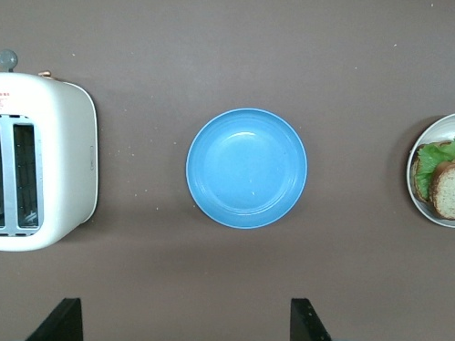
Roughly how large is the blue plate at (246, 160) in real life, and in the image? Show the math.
Real size: about 19.8 cm
Edges: (246, 108), (246, 228)
Size in the image = 228 - 108 = 120 px
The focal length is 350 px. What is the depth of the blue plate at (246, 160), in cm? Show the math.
Distance = focal length * real size / size in the image = 350 * 19.8 / 120 = 57.8 cm
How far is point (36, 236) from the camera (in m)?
0.437
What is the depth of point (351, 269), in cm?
63.1
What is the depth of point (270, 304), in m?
0.634
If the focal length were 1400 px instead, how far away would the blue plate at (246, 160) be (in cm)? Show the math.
Distance = focal length * real size / size in the image = 1400 * 19.8 / 120 = 231.0 cm
